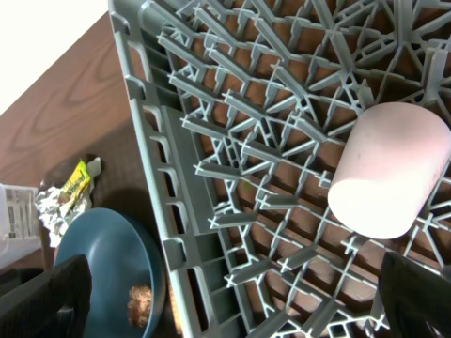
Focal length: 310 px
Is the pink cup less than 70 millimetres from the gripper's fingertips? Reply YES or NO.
NO
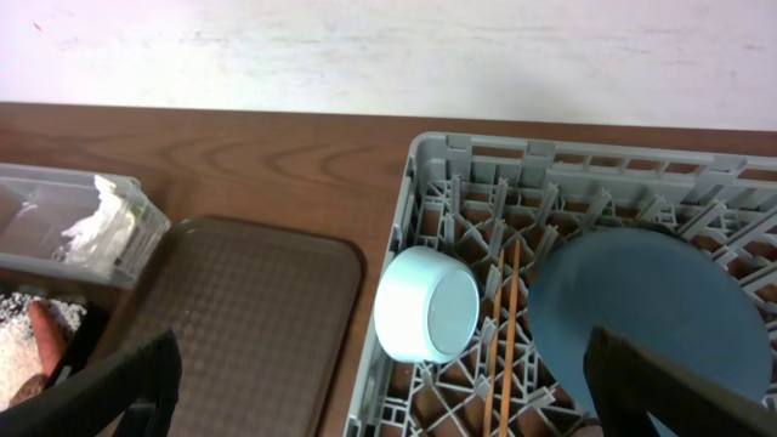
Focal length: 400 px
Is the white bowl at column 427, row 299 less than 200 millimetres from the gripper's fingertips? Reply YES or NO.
NO
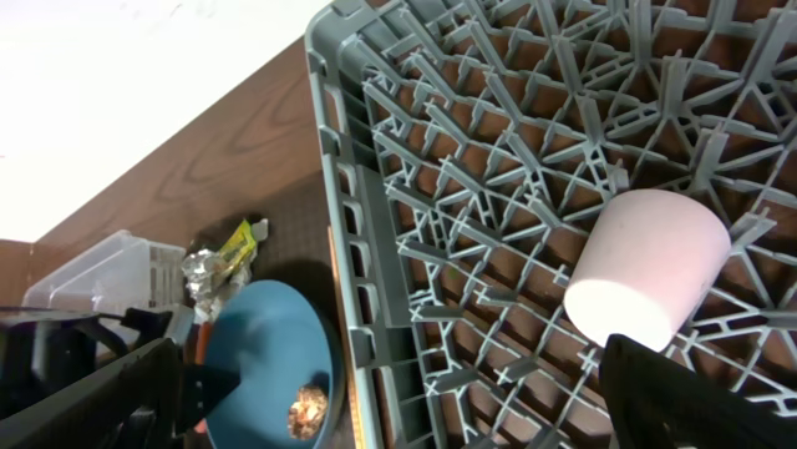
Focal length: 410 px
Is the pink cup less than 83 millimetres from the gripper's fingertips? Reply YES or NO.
NO
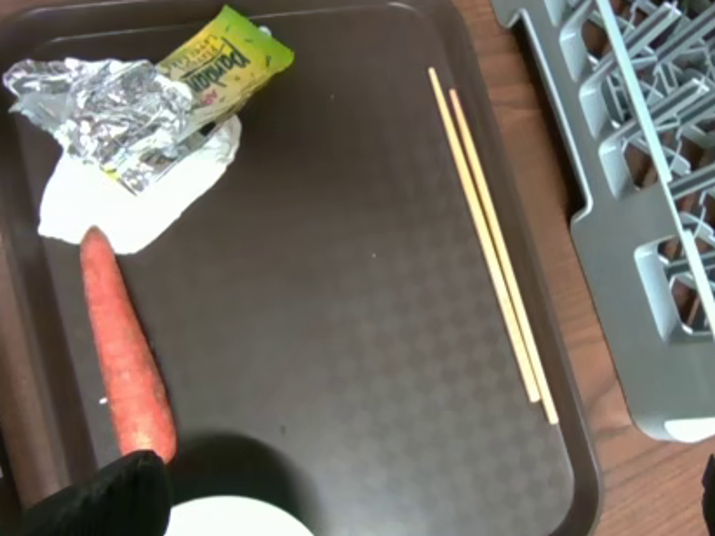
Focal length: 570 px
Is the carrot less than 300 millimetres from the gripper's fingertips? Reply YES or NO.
YES
